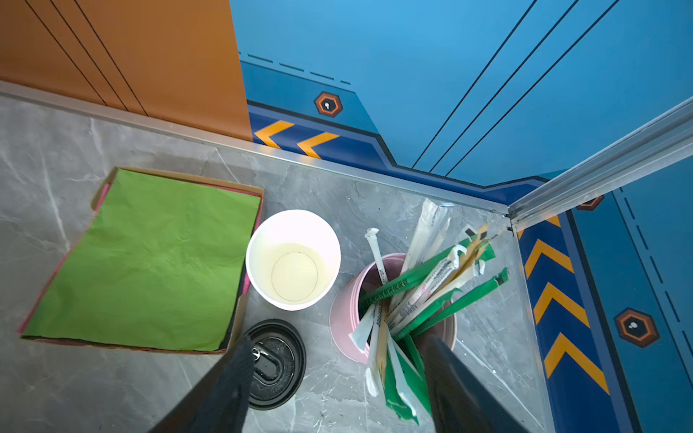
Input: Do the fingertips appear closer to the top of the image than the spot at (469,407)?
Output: Yep.
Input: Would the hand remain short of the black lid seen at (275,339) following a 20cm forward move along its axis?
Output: nope
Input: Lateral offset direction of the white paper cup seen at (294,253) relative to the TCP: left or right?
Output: I'd say left.
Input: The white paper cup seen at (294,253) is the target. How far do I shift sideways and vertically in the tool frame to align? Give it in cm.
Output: You'd move 6cm left and 11cm down.
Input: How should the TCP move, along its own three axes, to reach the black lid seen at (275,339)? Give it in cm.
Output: Shift 8cm left, 18cm down and 14cm forward.
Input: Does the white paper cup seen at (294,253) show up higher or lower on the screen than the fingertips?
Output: In the image, the white paper cup seen at (294,253) appears higher than the fingertips.
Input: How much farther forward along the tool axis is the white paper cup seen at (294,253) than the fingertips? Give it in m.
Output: About 0.21m.
